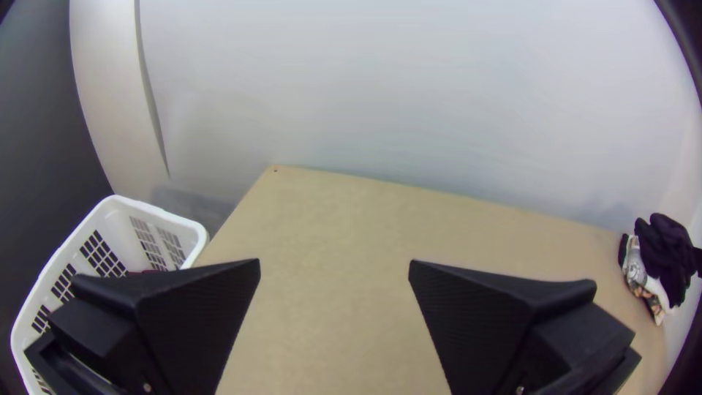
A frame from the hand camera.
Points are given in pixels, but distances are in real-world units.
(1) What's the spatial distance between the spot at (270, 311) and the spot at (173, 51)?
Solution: 60.1 centimeters.
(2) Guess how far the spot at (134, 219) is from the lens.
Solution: 47.4 centimeters.
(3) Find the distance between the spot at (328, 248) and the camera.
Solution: 38.8 centimeters.
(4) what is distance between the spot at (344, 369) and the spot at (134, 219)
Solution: 56.9 centimeters.
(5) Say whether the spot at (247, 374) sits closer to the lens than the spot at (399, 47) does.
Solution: Yes.
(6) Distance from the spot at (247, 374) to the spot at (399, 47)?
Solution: 54.3 centimeters.
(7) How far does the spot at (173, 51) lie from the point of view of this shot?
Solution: 43.4 centimeters.
